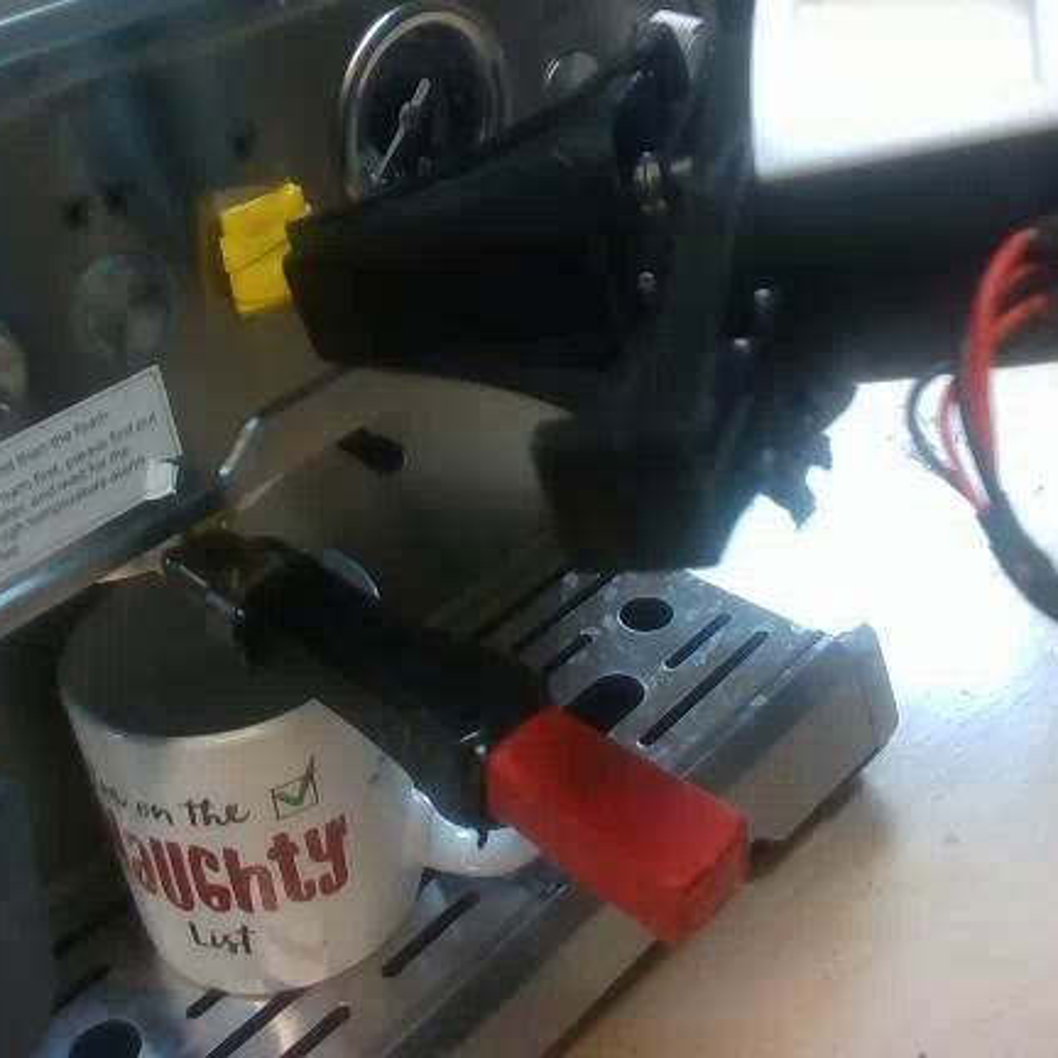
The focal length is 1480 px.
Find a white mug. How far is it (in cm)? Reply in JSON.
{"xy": [270, 838], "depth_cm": 36.4}
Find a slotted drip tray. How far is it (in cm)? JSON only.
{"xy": [767, 709], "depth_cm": 47.0}
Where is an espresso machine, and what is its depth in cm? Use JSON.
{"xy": [11, 91], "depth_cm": 22.9}
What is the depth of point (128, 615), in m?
0.38
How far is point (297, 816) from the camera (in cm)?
36.3
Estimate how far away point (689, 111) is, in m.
0.21
